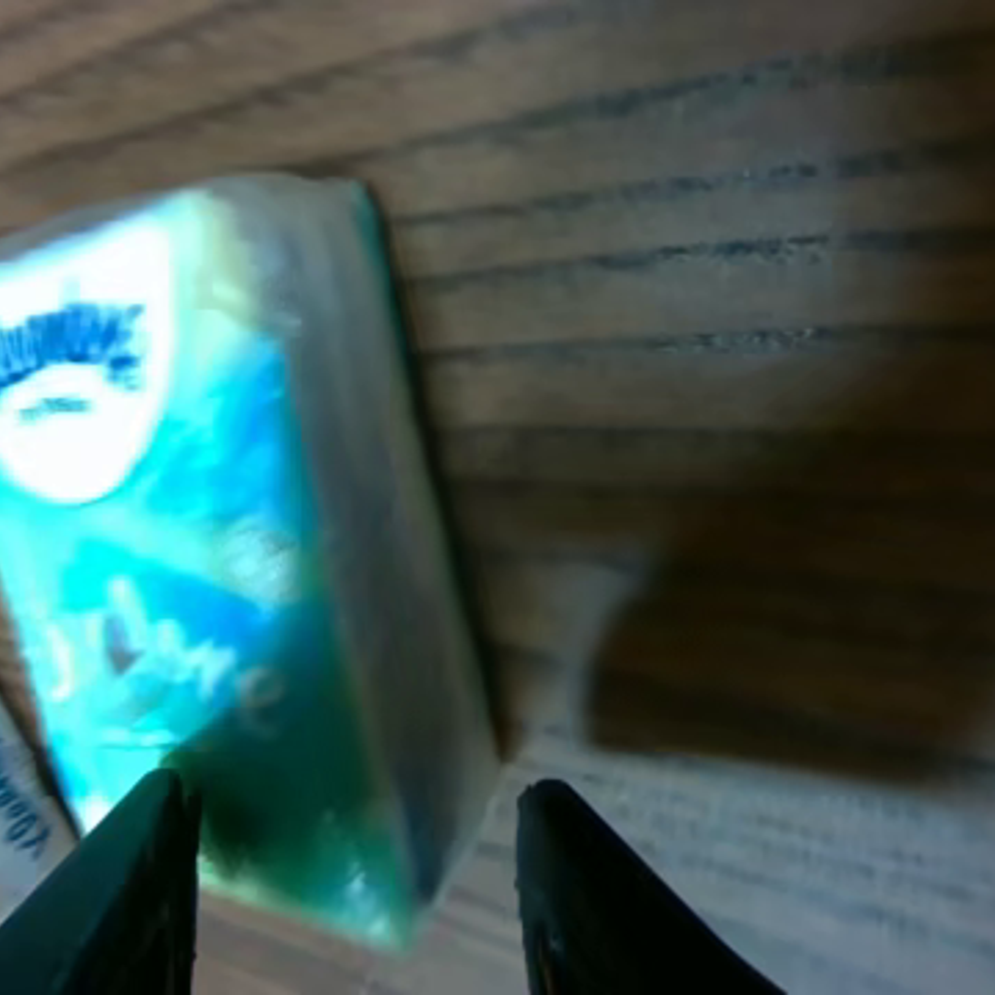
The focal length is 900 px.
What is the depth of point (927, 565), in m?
0.08
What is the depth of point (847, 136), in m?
0.07
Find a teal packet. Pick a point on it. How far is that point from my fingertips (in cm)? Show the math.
Where the fingertips would meet: pixel (379, 823), depth ≈ 9.5 cm
Teal packet: pixel (153, 355), depth ≈ 7.9 cm
Ahead = object depth − fingertip depth = 7.9 − 9.5 = -1.6 cm
Right of the fingertips ≈ -2.0 cm
Down from the fingertips ≈ -4.7 cm
Straight-line distance = √(ahead² + right² + down²) = √((-1.6)² + (-2.0)² + (-4.7)²) = 5.4 cm
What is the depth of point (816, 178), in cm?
7.4
